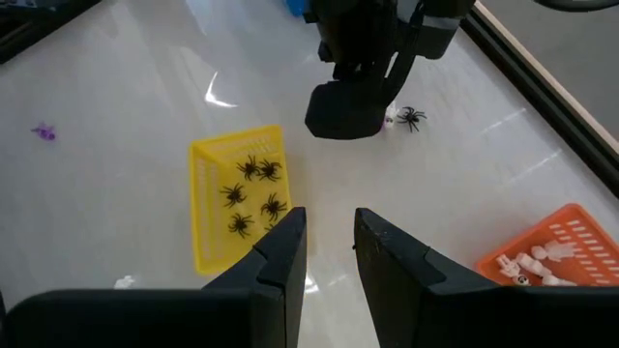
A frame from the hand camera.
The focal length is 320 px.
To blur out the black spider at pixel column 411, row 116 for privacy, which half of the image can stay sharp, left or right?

left

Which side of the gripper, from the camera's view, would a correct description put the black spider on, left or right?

right

